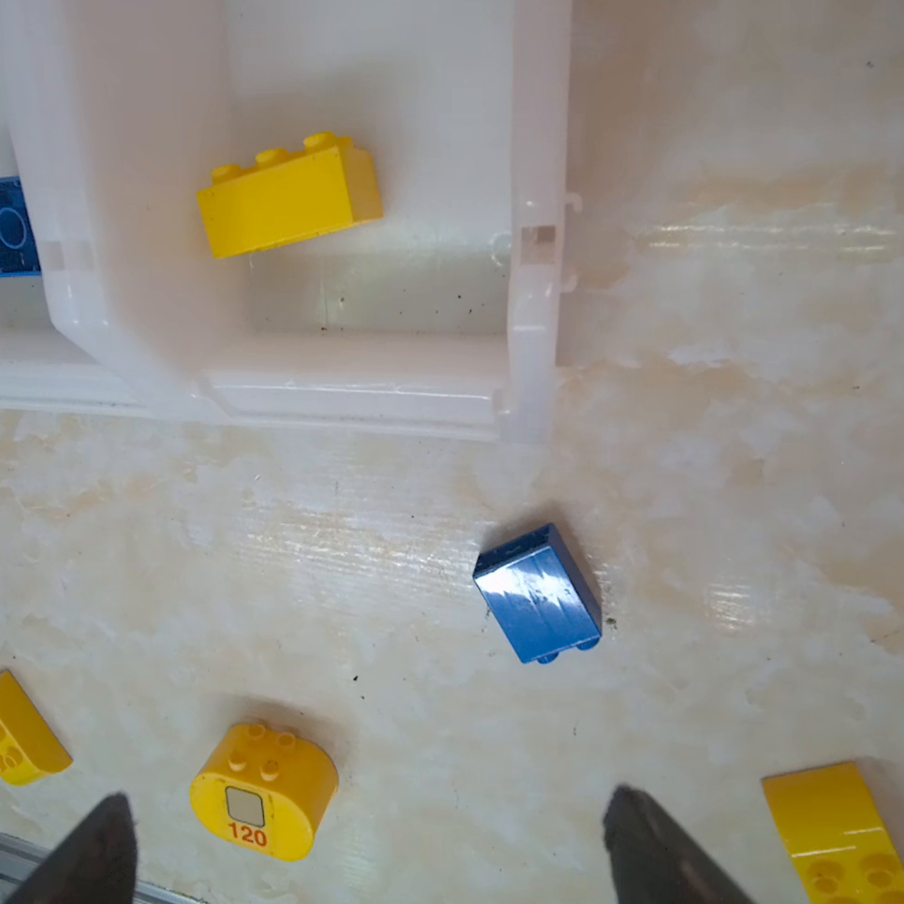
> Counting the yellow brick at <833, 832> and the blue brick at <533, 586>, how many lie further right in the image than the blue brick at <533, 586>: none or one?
one
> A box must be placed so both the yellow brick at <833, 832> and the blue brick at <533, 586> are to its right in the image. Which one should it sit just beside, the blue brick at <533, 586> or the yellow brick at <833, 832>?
the blue brick
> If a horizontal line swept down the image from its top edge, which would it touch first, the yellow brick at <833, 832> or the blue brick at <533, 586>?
the blue brick
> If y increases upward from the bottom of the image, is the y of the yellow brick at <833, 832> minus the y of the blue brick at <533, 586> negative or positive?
negative
